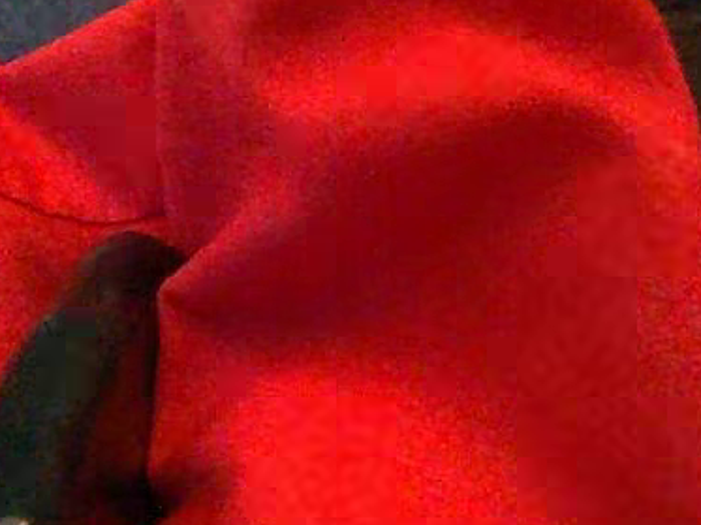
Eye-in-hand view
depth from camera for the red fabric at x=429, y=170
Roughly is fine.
It's 7 cm away.
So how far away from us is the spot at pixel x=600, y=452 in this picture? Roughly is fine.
Roughly 7 cm.
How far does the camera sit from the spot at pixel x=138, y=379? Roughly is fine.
Maybe 7 cm.
